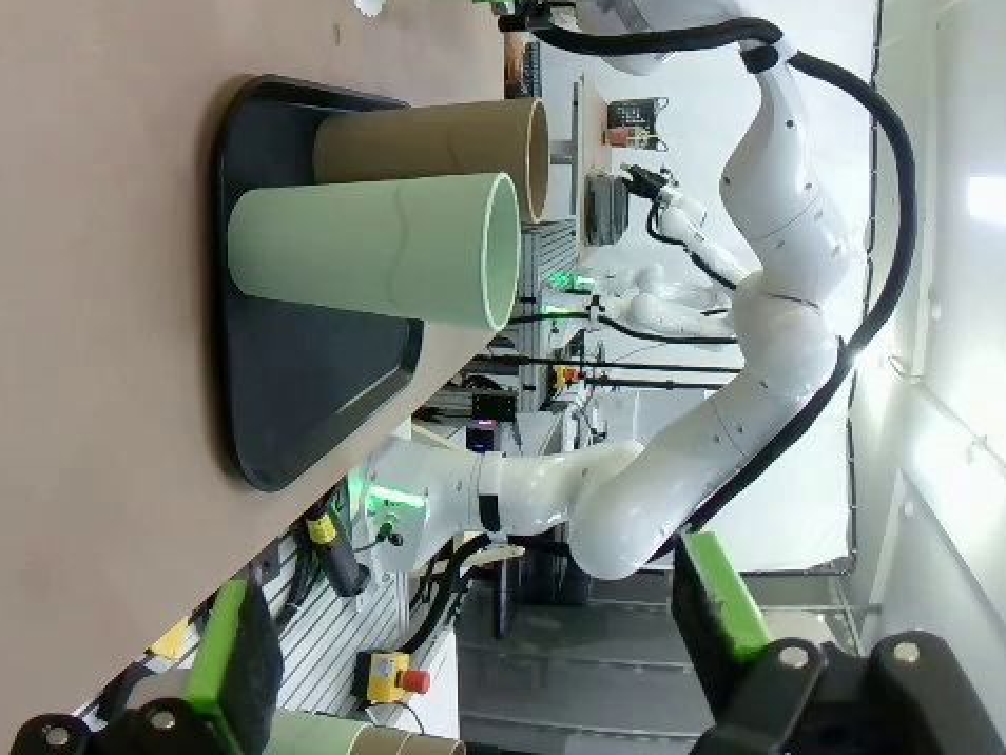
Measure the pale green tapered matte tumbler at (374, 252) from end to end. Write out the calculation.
Actual size ≈ 16.3 cm
Opposite edges: (228, 252), (517, 252)
Apparent size = 517 − 228 = 289 px
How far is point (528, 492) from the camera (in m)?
0.95
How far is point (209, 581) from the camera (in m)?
0.42
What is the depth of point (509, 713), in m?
2.92
